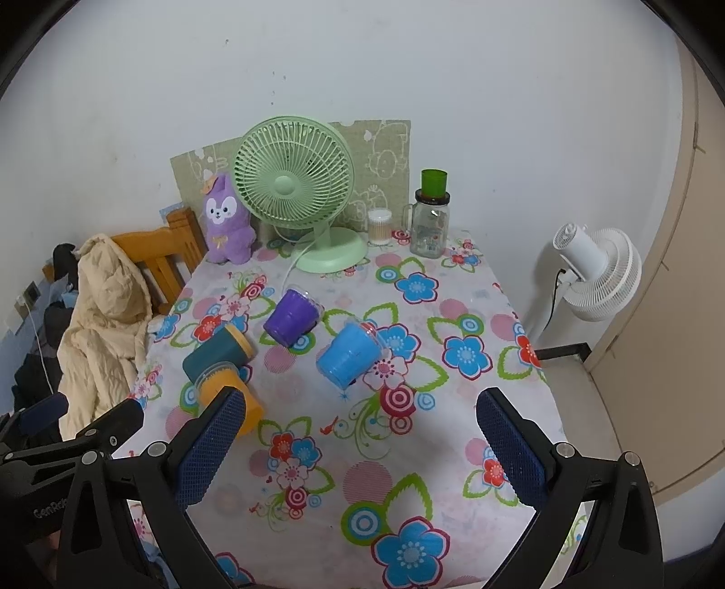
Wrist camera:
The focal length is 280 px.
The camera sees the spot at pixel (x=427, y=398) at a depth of 0.357m.
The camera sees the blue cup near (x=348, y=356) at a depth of 0.354m.
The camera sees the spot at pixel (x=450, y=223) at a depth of 0.685m.
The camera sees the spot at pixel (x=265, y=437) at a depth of 0.326m.
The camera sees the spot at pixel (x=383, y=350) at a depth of 0.422m.
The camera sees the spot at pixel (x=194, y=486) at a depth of 0.063m.
